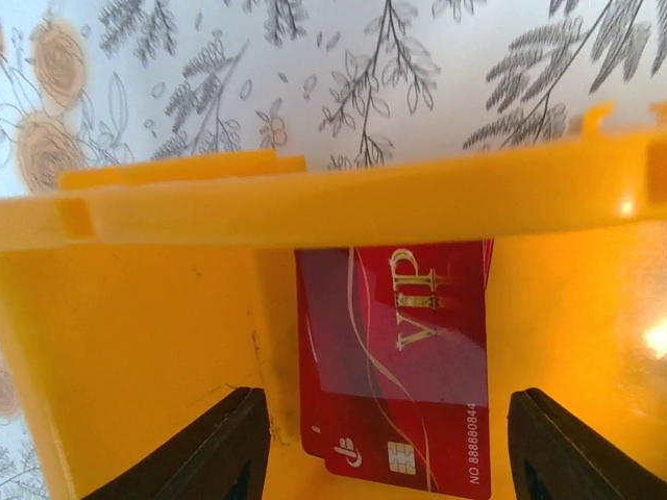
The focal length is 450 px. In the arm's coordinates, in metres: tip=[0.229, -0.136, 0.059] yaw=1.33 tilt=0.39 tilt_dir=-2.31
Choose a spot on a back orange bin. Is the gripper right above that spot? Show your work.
Back orange bin: at (653, 218)
Going straight down, the gripper lands at: (430, 343)
Error right in the picture: about 0.040 m
Error up in the picture: about 0.048 m
Picture right, in the arm's axes = (cos(yaw), sin(yaw)) = (cos(1.33), sin(1.33)) = (0.238, 0.971)
Picture up, in the arm's axes = (-sin(yaw), cos(yaw)) = (-0.971, 0.238)
Move = error right * picture right + error up * picture up = 0.040 * (0.238, 0.971) + 0.048 * (-0.971, 0.238) = (-0.037, 0.050) m
Goal = tip + move = (0.229, -0.136) + (-0.037, 0.050) = (0.192, -0.086) m
Distance to move = sqrt((-0.037)^2 + 0.050^2) = 0.062 m
Lined up (within 0.02 m)? 0.062 >= 0.02, so no
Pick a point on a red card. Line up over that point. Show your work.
Red card: at (393, 296)
Going straight down, the gripper lands at: (430, 343)
Error right in the picture: about -0.011 m
Error up in the picture: about 0.014 m
Picture right, in the arm's axes = (cos(yaw), sin(yaw)) = (cos(1.33), sin(1.33)) = (0.238, 0.971)
Picture up, in the arm's axes = (-sin(yaw), cos(yaw)) = (-0.971, 0.238)
Move = error right * picture right + error up * picture up = -0.011 * (0.238, 0.971) + 0.014 * (-0.971, 0.238) = (-0.016, -0.007) m
Goal = tip + move = (0.229, -0.136) + (-0.016, -0.007) = (0.213, -0.143) m
Distance to move = sqrt((-0.016)^2 + (-0.007)^2) = 0.017 m
Lined up before moving (within 0.02 m)? 0.017 < 0.02, so yes
